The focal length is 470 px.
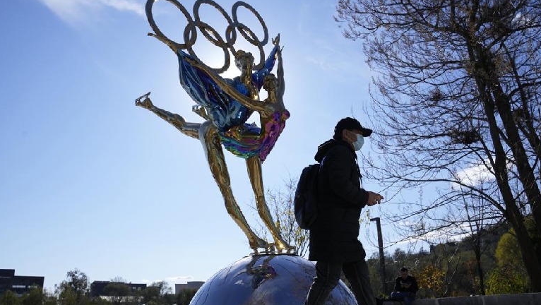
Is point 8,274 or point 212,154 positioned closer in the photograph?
point 212,154

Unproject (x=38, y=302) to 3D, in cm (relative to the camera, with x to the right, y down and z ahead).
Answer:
(-1671, 1081, 3384)

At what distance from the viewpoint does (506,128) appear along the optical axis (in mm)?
10141

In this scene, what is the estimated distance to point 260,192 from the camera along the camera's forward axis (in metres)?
4.83

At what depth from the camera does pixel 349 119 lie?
3064mm

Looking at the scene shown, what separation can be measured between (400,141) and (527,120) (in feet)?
8.77

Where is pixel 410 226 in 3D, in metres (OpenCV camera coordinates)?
(3.16, 1.68, 10.57)

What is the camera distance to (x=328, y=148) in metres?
2.97

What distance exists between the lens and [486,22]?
10181 mm

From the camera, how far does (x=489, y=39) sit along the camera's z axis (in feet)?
33.9

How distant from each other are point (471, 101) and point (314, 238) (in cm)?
885

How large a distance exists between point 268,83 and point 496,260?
29.7 m

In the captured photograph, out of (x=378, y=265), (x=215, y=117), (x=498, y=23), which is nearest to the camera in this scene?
(x=215, y=117)

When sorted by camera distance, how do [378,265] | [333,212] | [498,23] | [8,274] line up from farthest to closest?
1. [8,274]
2. [378,265]
3. [498,23]
4. [333,212]

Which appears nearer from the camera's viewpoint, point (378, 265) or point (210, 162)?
point (210, 162)

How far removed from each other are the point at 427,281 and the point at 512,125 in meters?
11.0

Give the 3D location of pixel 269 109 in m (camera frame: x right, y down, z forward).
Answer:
(-0.01, -0.42, 4.67)

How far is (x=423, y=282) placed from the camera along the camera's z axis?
19413 millimetres

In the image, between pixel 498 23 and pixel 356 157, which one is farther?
pixel 498 23

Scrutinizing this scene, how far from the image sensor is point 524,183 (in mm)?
9422

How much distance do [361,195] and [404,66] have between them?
920cm

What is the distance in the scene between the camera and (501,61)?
9454mm

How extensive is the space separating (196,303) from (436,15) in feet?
29.9
